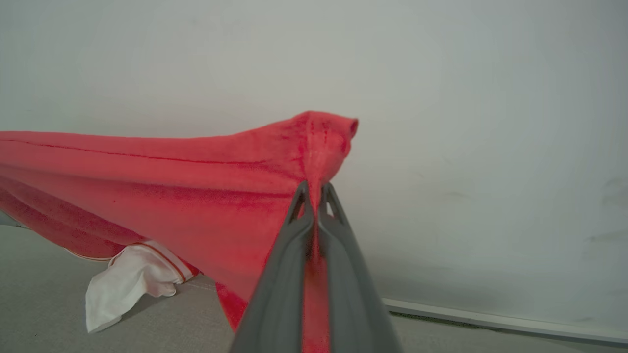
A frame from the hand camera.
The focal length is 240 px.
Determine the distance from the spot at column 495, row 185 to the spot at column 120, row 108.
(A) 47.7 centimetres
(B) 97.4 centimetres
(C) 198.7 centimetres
A

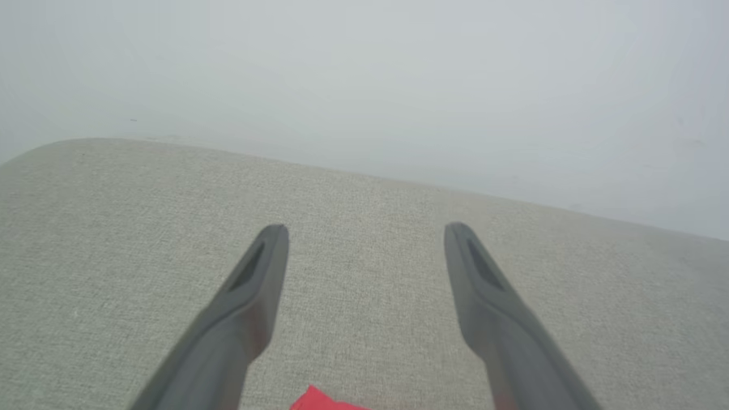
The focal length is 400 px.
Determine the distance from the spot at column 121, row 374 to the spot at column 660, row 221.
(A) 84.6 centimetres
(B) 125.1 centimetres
A

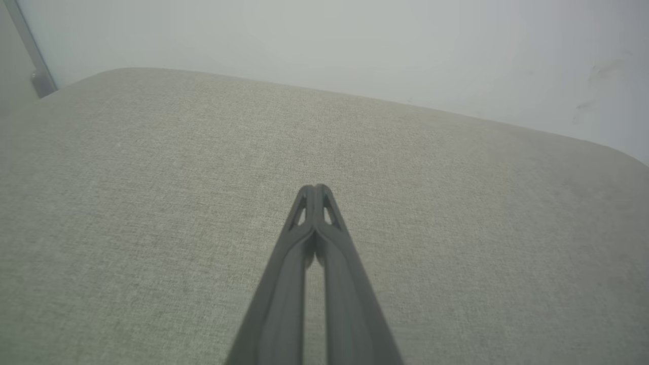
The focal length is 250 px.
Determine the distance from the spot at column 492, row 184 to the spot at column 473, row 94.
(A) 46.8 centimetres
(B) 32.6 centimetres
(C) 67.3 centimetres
A

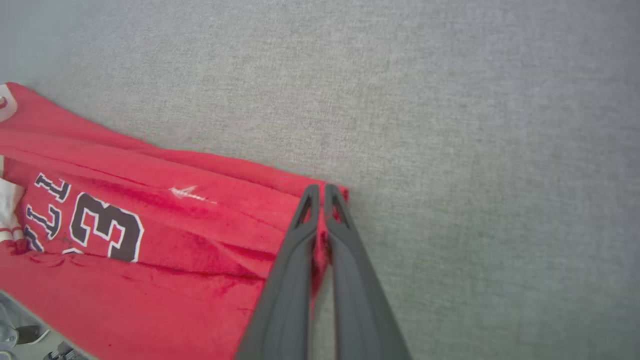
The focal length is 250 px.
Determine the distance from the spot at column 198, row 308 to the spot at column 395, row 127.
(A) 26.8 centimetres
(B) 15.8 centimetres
B

